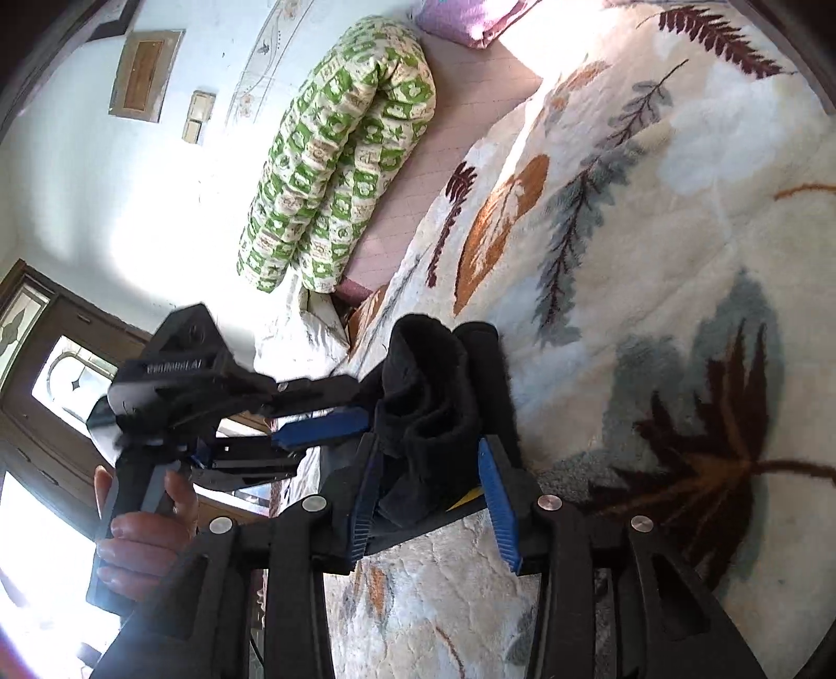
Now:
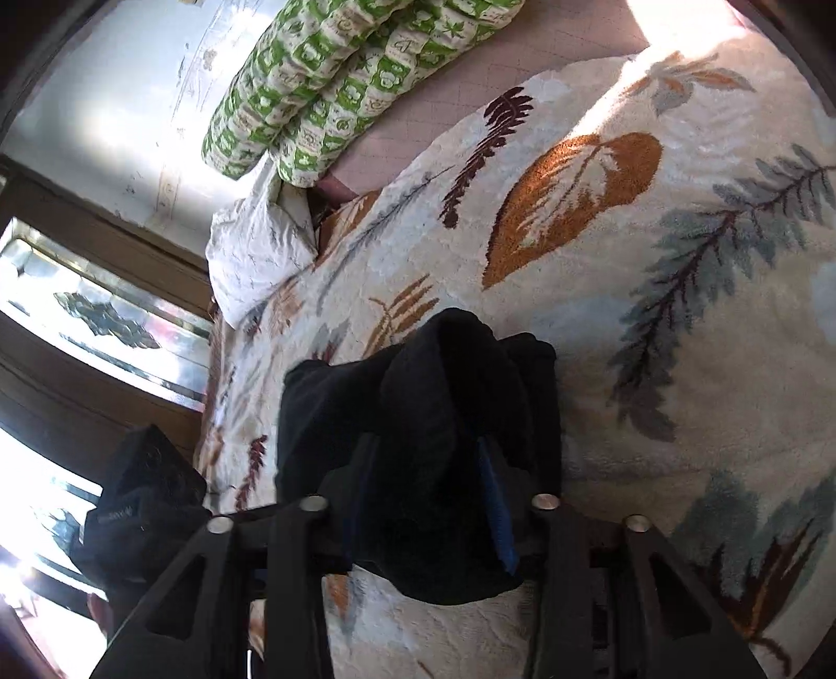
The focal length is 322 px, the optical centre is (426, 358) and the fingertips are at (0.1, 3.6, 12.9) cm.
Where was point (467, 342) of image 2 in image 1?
[428, 336]
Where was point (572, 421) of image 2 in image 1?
[514, 368]
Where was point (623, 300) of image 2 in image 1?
[534, 275]
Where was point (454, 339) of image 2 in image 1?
[419, 338]
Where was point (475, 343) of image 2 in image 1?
[433, 335]
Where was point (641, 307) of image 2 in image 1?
[546, 272]
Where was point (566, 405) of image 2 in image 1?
[510, 362]
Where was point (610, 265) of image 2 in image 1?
[524, 259]
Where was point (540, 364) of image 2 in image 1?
[475, 334]
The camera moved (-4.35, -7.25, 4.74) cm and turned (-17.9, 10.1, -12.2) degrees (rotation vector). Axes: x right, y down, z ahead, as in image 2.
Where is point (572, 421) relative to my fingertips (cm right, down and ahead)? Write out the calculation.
Same point in image 1: (514, 368)
Lens distortion: small
With the camera's turn undone = (514, 368) rotated by (17.9, -10.1, 12.2) degrees = (464, 280)
Disparity in y = 280 − 421 = -141 px
Pixels from centre = 280 − 358 = -78 px
Depth = (focal length × move down − pixels from centre × move ahead) ÷ disparity = (322 × (-7.25) − (-78) × 4.74) ÷ (-141) = (-2334.5 − (-369.72)) ÷ (-141) = -1964.78 ÷ (-141) = 13.9 cm
Right of the camera ≈ 6.9 cm
Down from the camera ≈ 3.0 cm
From the fingertips = (right, down, depth) − fingertips = (6.9, 3.0, 13.9) − (0.1, 3.6, 12.9) = (6.8, -0.6, 1.0) cm
Between the fingers? no
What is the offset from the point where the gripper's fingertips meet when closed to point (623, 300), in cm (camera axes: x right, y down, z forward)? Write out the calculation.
Same point in image 1: (534, 275)
Lens distortion: large, but it has little effect on this depth
With the camera's turn undone = (534, 275) rotated by (17.9, -10.1, 12.2) degrees = (511, 185)
Disparity in y = 185 − 300 = -115 px
Pixels from centre = 185 − 358 = -173 px
Depth = (focal length × move down − pixels from centre × move ahead) ÷ disparity = (322 × (-7.25) − (-173) × 4.74) ÷ (-115) = (-2334.5 − (-820.02)) ÷ (-115) = -1514.48 ÷ (-115) = 13.2 cm
Right of the camera ≈ 9.5 cm
Down from the camera ≈ -2.8 cm
From the fingertips = (right, down, depth) − fingertips = (9.5, -2.8, 13.2) − (0.1, 3.6, 12.9) = (9.4, -6.4, 0.3) cm
Between the fingers? no
